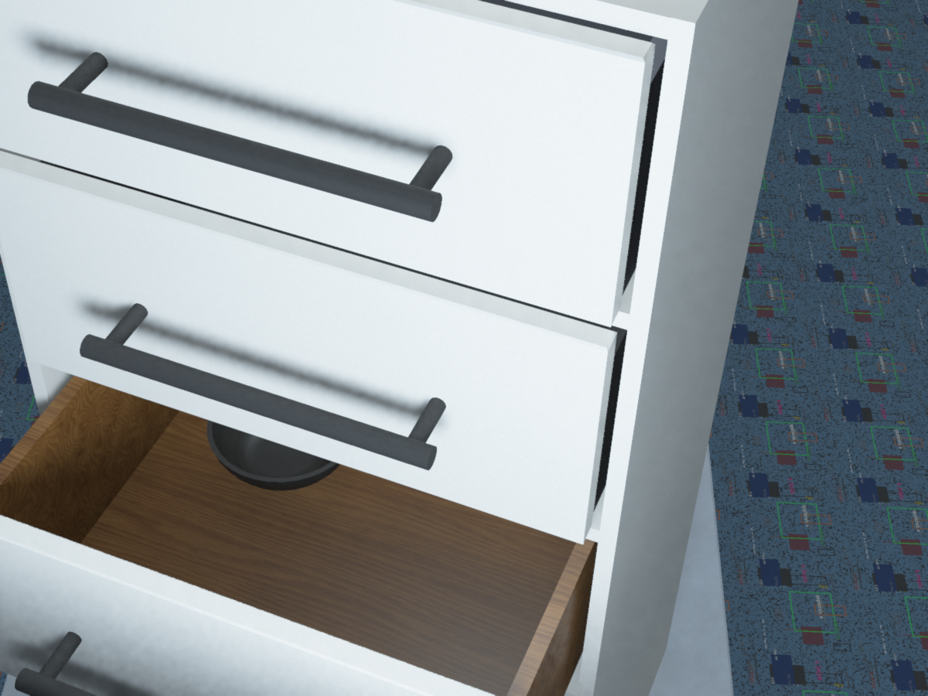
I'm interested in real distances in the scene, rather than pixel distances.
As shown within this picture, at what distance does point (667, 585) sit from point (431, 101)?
53.8cm

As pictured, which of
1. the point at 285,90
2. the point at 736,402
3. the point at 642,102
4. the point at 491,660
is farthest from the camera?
the point at 736,402

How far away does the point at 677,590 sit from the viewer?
1101mm

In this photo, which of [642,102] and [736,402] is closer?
[642,102]

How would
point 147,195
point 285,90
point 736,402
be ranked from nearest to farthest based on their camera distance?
point 285,90
point 147,195
point 736,402

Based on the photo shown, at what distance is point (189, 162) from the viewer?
63.5 centimetres

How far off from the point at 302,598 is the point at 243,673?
0.136 metres

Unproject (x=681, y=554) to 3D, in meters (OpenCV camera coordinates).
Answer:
(0.148, 0.140, 1.051)

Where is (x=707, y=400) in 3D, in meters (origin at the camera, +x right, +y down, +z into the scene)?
(0.143, 0.031, 0.913)

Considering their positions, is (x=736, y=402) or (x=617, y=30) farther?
(x=736, y=402)

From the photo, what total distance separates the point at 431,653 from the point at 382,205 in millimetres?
334

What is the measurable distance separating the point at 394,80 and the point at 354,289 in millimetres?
112

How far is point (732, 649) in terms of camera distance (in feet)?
7.220

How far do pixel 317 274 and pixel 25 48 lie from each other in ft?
0.489

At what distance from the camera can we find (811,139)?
120.79 inches

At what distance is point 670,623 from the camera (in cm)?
113.4

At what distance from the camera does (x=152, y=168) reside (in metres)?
0.646

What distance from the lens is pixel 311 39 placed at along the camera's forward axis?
0.567 meters

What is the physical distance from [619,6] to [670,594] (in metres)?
0.616

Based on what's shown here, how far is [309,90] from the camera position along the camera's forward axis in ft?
1.916

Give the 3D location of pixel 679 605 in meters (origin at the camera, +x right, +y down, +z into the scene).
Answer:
(0.165, 0.198, 1.189)

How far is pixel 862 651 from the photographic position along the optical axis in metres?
2.205
